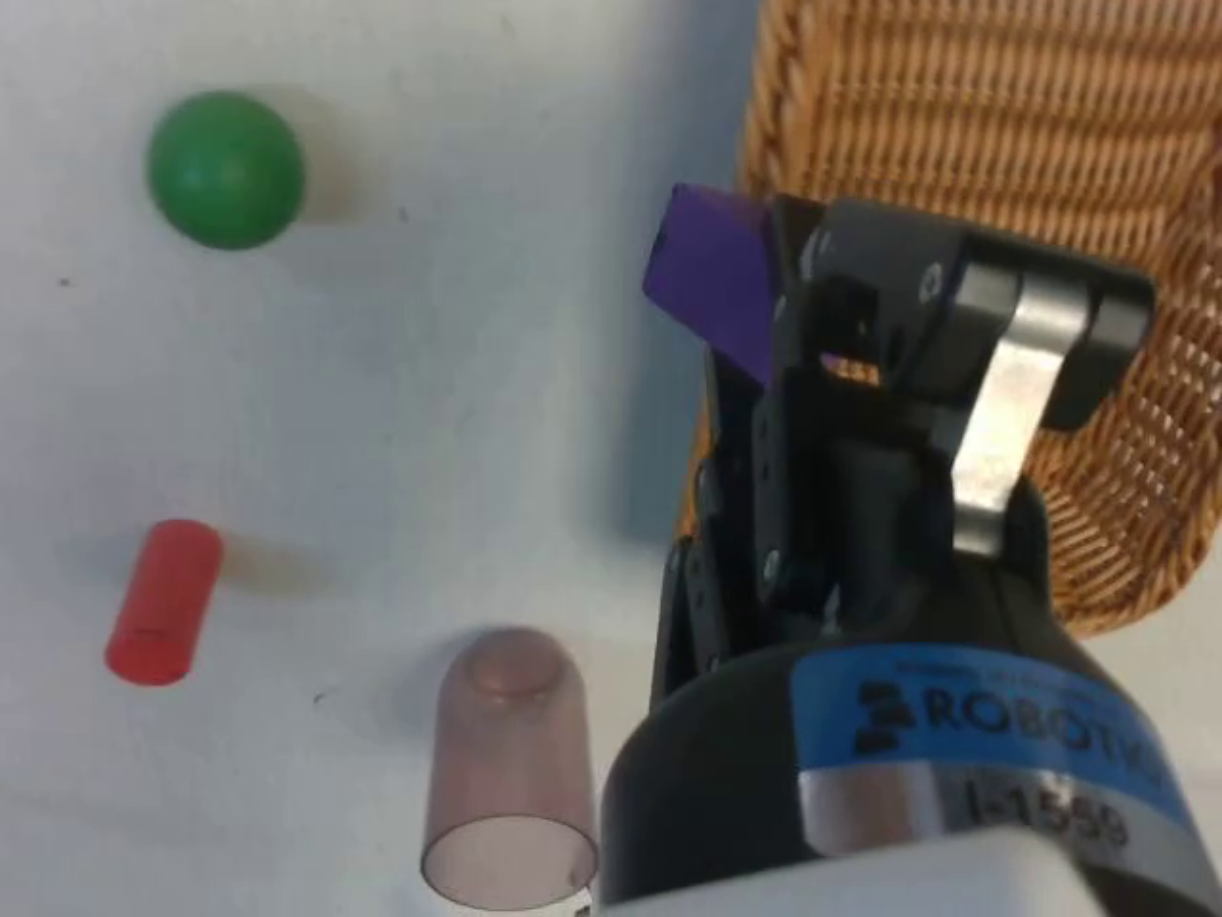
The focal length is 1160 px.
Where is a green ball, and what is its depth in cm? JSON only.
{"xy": [226, 167], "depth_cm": 32.0}
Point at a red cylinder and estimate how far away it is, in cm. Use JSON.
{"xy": [149, 650], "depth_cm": 41.2}
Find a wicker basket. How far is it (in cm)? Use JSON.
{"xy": [1058, 123], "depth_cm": 35.4}
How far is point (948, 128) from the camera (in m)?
0.35
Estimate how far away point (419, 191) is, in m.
0.37
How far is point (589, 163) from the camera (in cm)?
36.7
